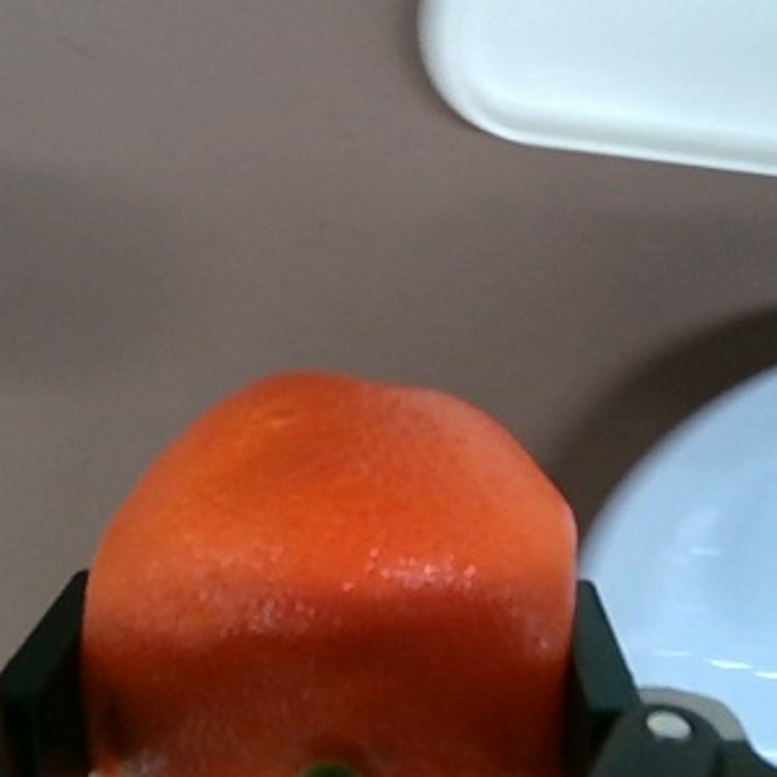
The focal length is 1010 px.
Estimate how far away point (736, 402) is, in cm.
33.4
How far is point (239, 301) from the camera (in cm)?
33.1
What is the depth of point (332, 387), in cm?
15.0
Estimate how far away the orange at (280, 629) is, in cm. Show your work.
Physical size ≈ 6.4 cm
Endpoints: (84, 629), (571, 629)
Size in the image = 571 - 84 = 487 px
Distance from the camera = focal length × physical size / size in the image = 1010 × 6.4 / 487 = 13.3 cm
